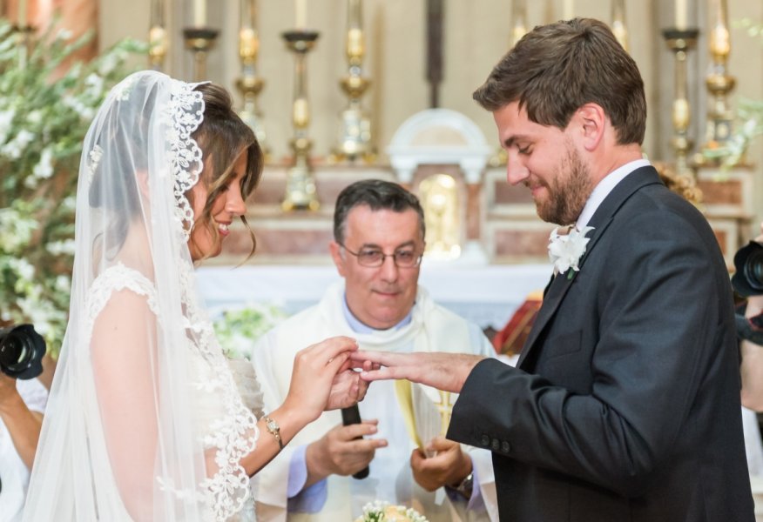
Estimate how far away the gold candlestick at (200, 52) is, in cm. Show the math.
Edges: (201, 26), (201, 81)
Actual size ≈ 39.7 cm
Apparent size = 81 - 26 = 55 px
Focal length ≈ 1130 px
Distance = focal length · actual size / apparent size = 1130 · 39.7 / 55 = 815.7 cm
